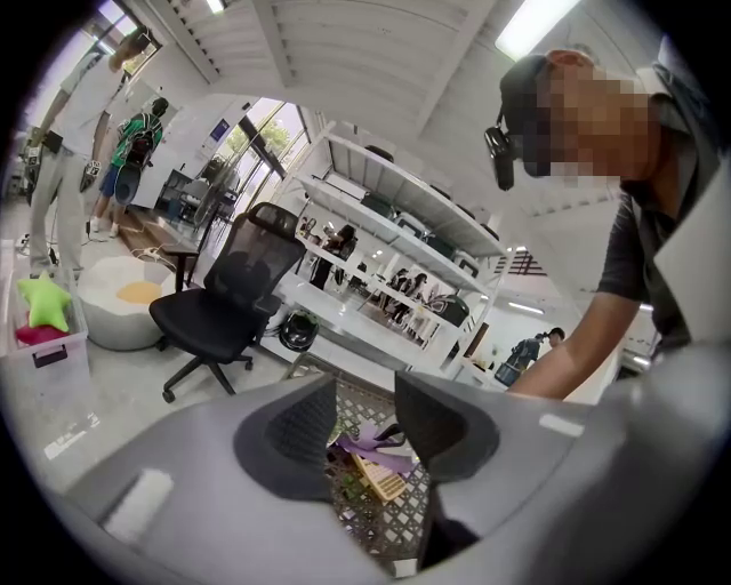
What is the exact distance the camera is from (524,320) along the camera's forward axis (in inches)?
159.56

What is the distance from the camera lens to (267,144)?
12.271 ft

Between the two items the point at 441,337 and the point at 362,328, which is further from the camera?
the point at 441,337

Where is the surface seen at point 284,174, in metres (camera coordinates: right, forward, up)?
(-3.250, 5.437, 4.476)

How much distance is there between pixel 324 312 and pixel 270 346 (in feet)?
1.764

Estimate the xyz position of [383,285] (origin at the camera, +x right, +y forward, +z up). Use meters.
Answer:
(0.097, 1.222, 0.039)

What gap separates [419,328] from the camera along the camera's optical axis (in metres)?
4.557

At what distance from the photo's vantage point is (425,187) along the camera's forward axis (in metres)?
1.159

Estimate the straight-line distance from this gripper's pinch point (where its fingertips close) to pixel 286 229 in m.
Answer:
1.131

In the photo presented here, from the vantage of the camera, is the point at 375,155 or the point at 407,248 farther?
the point at 407,248

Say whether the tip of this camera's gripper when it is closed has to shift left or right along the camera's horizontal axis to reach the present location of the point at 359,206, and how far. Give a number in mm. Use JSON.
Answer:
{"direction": "left", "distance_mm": 81}

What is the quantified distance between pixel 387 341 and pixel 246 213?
145.9 centimetres

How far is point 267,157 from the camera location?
4.040 metres

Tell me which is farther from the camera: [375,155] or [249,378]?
[375,155]

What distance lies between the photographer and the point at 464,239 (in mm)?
1578

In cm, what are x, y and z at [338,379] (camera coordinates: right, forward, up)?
(-11.5, 59.0, -33.4)

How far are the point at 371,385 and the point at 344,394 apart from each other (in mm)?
144

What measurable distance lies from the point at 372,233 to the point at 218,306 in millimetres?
1460

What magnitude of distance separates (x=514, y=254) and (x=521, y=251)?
4377 millimetres

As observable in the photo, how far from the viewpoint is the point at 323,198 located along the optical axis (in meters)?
1.360

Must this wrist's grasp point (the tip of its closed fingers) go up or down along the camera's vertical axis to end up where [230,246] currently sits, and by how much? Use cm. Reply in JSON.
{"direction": "up", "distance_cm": 33.3}

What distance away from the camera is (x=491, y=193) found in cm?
175.5

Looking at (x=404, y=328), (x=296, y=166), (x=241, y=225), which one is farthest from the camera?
(x=404, y=328)

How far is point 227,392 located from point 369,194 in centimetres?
171.2

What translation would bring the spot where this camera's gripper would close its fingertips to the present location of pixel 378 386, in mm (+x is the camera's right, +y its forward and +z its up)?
(29, 534, -340)

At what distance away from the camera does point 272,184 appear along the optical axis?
16.696 ft

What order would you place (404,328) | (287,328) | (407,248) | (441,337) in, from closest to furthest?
1. (287,328)
2. (407,248)
3. (441,337)
4. (404,328)
